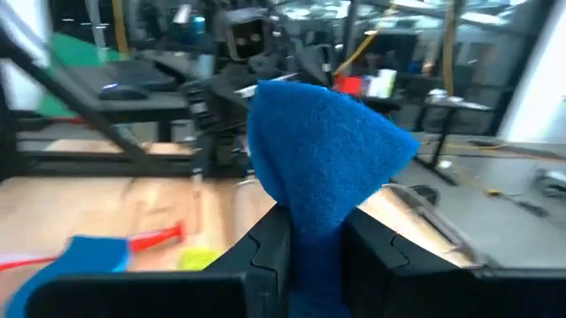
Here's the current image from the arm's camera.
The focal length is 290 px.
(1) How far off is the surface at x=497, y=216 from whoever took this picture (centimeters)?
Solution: 242 centimeters.
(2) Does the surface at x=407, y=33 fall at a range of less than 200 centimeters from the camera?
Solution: No.
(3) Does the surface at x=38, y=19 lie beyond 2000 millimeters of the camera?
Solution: Yes.
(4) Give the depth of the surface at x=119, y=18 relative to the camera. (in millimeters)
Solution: 2626 millimeters.
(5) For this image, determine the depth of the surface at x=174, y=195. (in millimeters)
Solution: 508 millimeters.
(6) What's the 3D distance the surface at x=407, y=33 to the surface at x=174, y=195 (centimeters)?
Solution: 357 centimeters.
